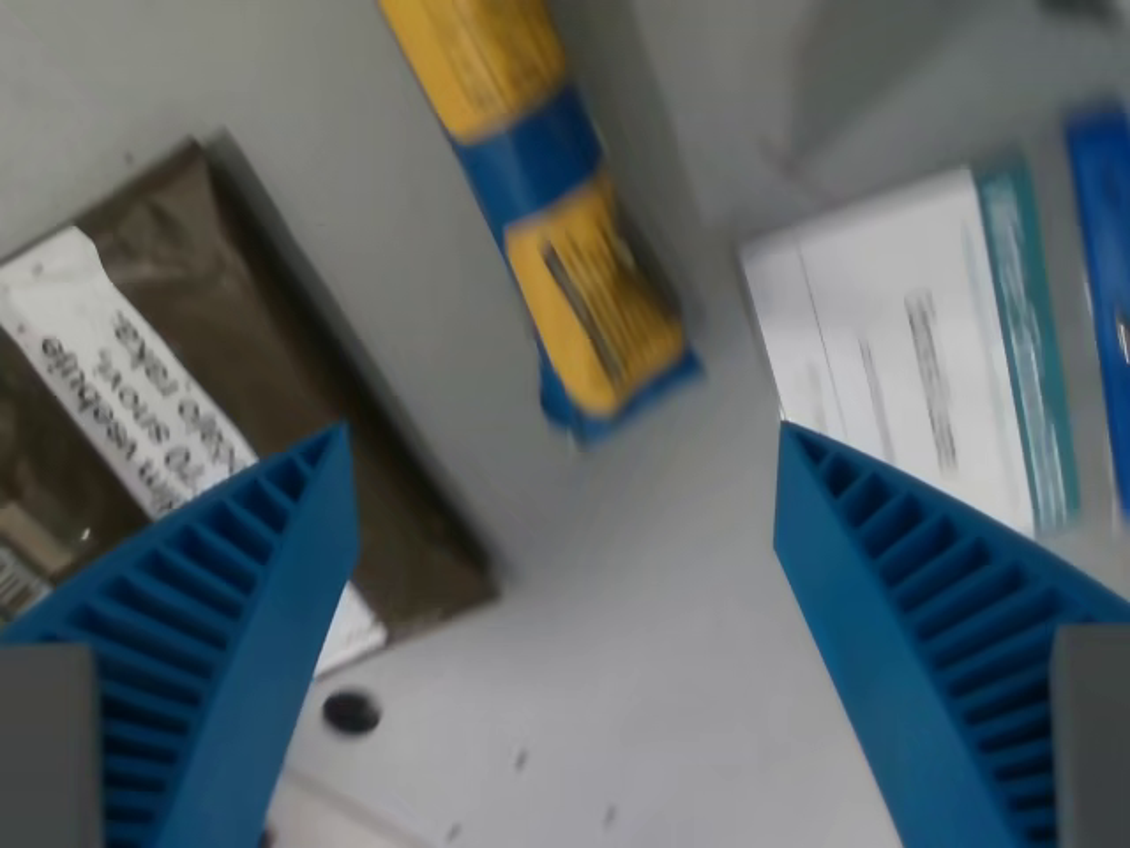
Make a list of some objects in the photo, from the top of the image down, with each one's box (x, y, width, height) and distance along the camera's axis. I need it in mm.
- yellow and blue tube: [380, 0, 319, 443], 224 mm
- brown packaged bar: [0, 145, 494, 495], 269 mm

